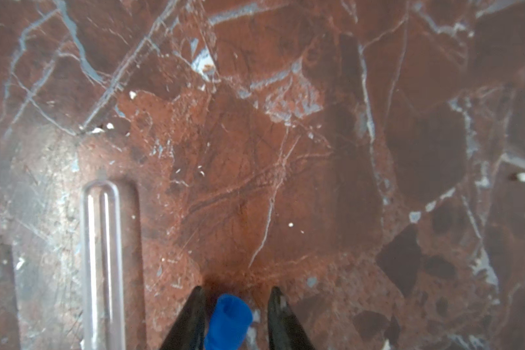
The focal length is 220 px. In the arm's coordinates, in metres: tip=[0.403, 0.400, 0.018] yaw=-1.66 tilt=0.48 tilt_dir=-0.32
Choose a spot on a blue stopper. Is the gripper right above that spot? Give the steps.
Blue stopper: at (231, 318)
Going straight down, the gripper lands at: (234, 292)
Error right in the picture: about -0.002 m
Error up in the picture: about -0.006 m
Picture right, in the arm's axes = (cos(yaw), sin(yaw)) = (cos(-1.66), sin(-1.66)) = (-0.089, -0.996)
Picture up, in the arm's axes = (-sin(yaw), cos(yaw)) = (0.996, -0.089)
Move = error right * picture right + error up * picture up = -0.002 * (-0.089, -0.996) + (-0.006) * (0.996, -0.089) = (-0.006, 0.003) m
Goal = tip + move = (0.403, 0.400) + (-0.006, 0.003) = (0.397, 0.403) m
Distance to move = sqrt((-0.006)^2 + 0.003^2) = 0.007 m
Lined up (within 0.02 m)? 0.007 < 0.02, so yes
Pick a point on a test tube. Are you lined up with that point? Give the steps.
Test tube: at (101, 227)
Going straight down, the gripper lands at: (234, 292)
Error right in the picture: about -0.056 m
Error up in the picture: about 0.028 m
Picture right, in the arm's axes = (cos(yaw), sin(yaw)) = (cos(-1.66), sin(-1.66)) = (-0.089, -0.996)
Picture up, in the arm's axes = (-sin(yaw), cos(yaw)) = (0.996, -0.089)
Move = error right * picture right + error up * picture up = -0.056 * (-0.089, -0.996) + 0.028 * (0.996, -0.089) = (0.033, 0.053) m
Goal = tip + move = (0.403, 0.400) + (0.033, 0.053) = (0.436, 0.453) m
Distance to move = sqrt(0.033^2 + 0.053^2) = 0.062 m
Lined up (within 0.02 m)? 0.062 >= 0.02, so no
